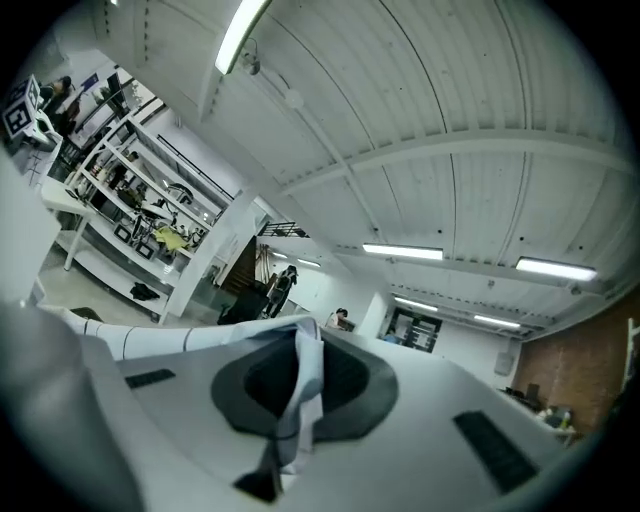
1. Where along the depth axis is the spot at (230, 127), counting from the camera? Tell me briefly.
About 181 centimeters.
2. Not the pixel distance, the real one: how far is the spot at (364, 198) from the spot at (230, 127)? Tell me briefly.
Estimated: 238 centimeters.
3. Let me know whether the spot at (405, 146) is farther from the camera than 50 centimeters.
Yes
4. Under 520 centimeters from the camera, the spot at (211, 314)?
Yes
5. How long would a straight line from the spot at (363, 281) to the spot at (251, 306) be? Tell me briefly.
roughly 316 centimeters
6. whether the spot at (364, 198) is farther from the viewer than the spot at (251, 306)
No
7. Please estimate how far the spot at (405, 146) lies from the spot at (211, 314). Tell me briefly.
Roughly 348 centimeters in a straight line.
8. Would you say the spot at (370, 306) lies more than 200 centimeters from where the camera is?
Yes
